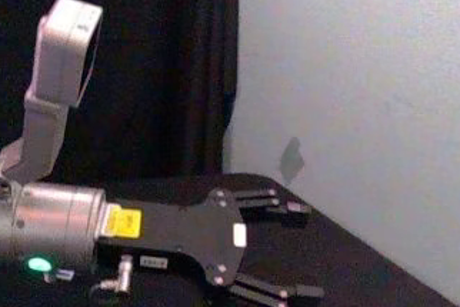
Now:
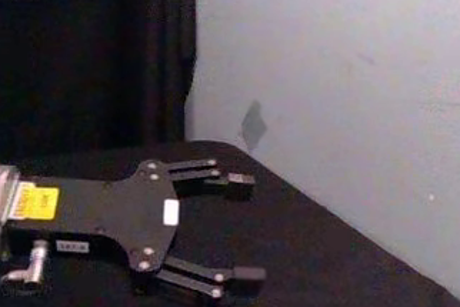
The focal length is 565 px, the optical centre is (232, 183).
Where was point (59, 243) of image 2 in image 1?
[142, 258]
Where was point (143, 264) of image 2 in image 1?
[218, 280]
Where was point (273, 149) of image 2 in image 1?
[310, 183]
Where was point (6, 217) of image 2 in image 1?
[98, 234]
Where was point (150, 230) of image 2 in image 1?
[222, 250]
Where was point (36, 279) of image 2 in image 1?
[124, 288]
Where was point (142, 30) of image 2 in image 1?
[186, 68]
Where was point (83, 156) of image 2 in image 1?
[131, 184]
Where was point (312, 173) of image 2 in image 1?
[348, 206]
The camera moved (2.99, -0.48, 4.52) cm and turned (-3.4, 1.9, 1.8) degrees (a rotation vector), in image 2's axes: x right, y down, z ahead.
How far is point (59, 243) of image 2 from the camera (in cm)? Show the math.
Same point in image 1: (142, 258)
Lens distortion: small
With the camera's turn undone = (142, 258) rotated by (3.4, -1.9, -1.8) degrees = (125, 228)
Disparity in x = 125 - 59 = 66 px
Pixels from centre = 125 - 232 = -107 px
Depth = (focal length * move right - pixels from centre * move ahead) / disparity = (565 * 2.99 - (-107) * 4.52) / 66 = (1689.35 - (-483.64)) / 66 = 2172.99 / 66 = 32.9 cm
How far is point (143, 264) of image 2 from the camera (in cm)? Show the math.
Same point in image 1: (218, 280)
Lens distortion: small
With the camera's turn undone = (218, 280) rotated by (3.4, -1.9, -1.8) degrees = (202, 247)
Disparity in x = 202 - 143 = 59 px
Pixels from centre = 202 - 232 = -30 px
Depth = (focal length * move right - pixels from centre * move ahead) / disparity = (565 * 2.99 - (-30) * 4.52) / 59 = (1689.35 - (-135.6)) / 59 = 1824.95 / 59 = 30.9 cm
